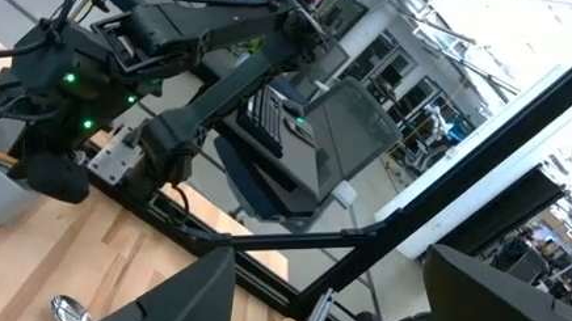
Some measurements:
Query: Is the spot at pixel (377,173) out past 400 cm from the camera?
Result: yes
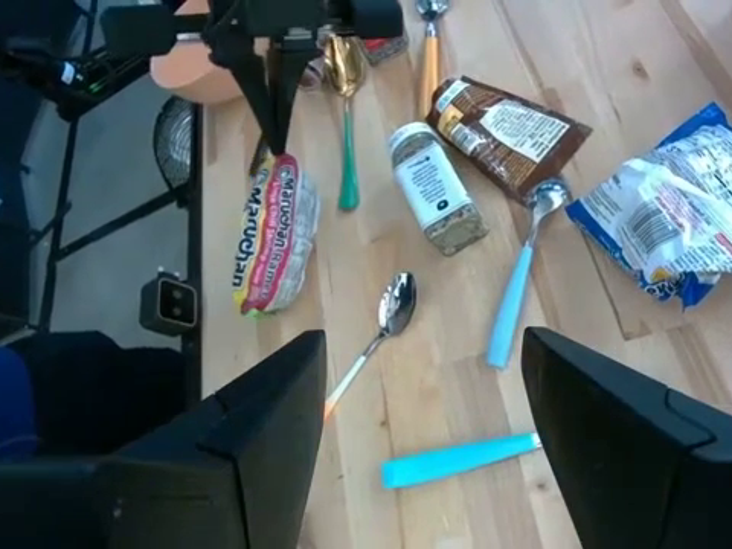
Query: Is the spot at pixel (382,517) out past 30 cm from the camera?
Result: yes
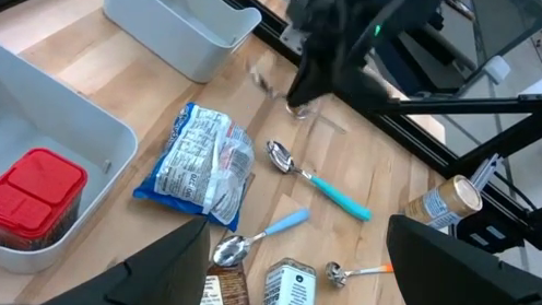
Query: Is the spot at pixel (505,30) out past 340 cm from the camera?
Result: no
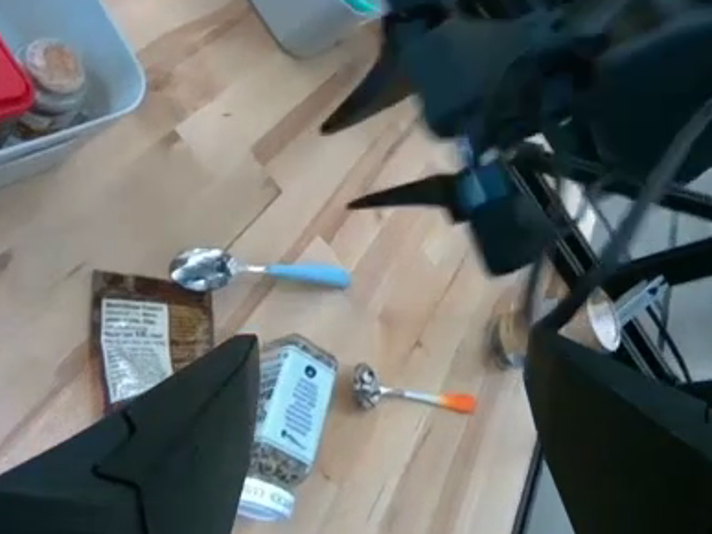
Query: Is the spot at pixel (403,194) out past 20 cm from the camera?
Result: yes
